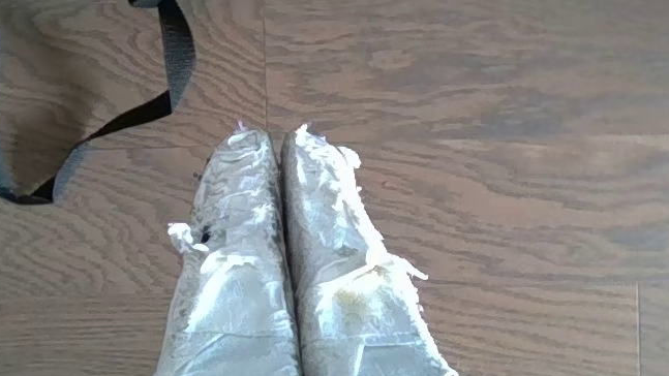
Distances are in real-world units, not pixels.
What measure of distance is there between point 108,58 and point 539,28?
379 millimetres

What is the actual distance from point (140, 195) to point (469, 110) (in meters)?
0.299

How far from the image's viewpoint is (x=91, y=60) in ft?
1.855

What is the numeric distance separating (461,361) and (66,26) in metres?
0.458

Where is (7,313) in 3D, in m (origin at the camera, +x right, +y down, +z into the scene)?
(-0.294, 0.114, 0.556)

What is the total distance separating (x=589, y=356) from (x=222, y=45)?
0.421 metres

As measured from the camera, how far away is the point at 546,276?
2.009ft

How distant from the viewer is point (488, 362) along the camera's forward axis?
60.7 cm

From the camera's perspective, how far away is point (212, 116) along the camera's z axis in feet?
1.901

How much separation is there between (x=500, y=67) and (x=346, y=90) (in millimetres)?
135

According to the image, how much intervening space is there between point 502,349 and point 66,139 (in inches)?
16.78

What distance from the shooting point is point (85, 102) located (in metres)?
0.565

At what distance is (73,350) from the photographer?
56.4 cm

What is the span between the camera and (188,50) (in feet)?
1.692

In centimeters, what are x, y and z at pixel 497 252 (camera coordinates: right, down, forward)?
(13.8, 5.6, 60.7)

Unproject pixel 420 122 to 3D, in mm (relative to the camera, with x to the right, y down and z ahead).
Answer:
(72, -57, 600)

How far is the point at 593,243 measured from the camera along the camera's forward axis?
0.617 m

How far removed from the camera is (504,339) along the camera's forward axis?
1.996ft
